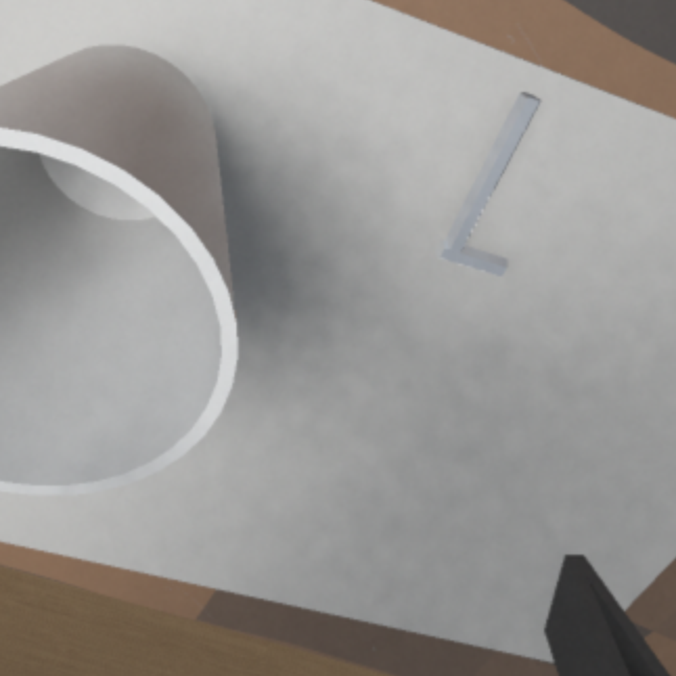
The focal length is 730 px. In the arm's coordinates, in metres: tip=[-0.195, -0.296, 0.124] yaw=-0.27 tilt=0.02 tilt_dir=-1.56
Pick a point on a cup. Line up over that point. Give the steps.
Cup: pixel (28, 279)
Going straight down, the gripper lands at: (254, 181)
Gap right in the picture ≈ -0.061 m
Gap up in the picture ≈ -0.009 m
Picture right, in the arm's axes = (cos(yaw), sin(yaw)) = (cos(-0.27), sin(-0.27)) = (0.964, -0.267)
Picture up, in the arm's axes = (-sin(yaw), cos(yaw)) = (0.267, 0.964)
Move = gap right × picture right + gap up × picture up = -0.061 × (0.964, -0.267) + (-0.009) × (0.267, 0.964) = (-0.061, 0.008) m
New position = tip + move = (-0.195, -0.296) + (-0.061, 0.008) = (-0.256, -0.288) m
Distance to move = √((-0.061)² + 0.008²) = 0.062 m
Lined up already (within 0.02 m)? 0.062 ≥ 0.02, so no
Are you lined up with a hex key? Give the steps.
Hex key: pixel (484, 191)
Going straight down, the gripper lands at: (254, 181)
Gap right in the picture ≈ 0.072 m
Gap up in the picture ≈ -0.001 m
Picture right, in the arm's axes = (cos(yaw), sin(yaw)) = (cos(-0.27), sin(-0.27)) = (0.964, -0.267)
Picture up, in the arm's axes = (-sin(yaw), cos(yaw)) = (0.267, 0.964)
Move = gap right × picture right + gap up × picture up = 0.072 × (0.964, -0.267) + (-0.001) × (0.267, 0.964) = (0.069, -0.020) m
New position = tip + move = (-0.195, -0.296) + (0.069, -0.020) = (-0.126, -0.316) m
Distance to move = √(0.069² + (-0.020)²) = 0.072 m
Lined up (within 0.02 m)? 0.072 ≥ 0.02, so no
